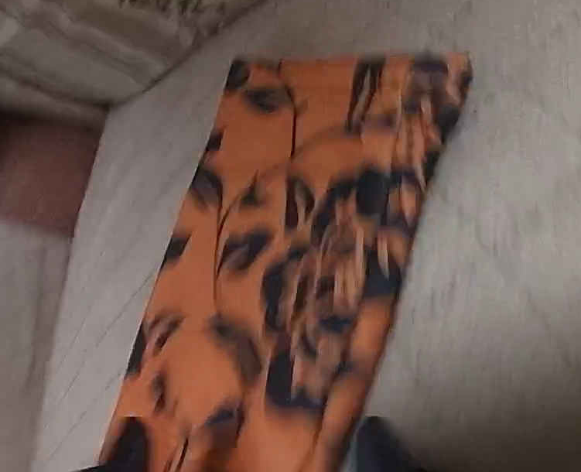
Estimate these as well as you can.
sensor-to-spot at 470,83 distance (centimeters):
13.8
the spot at 134,198 or the spot at 483,243 in front:
spot at 483,243
estimated depth of the spot at 408,389 (centimeters):
12.6
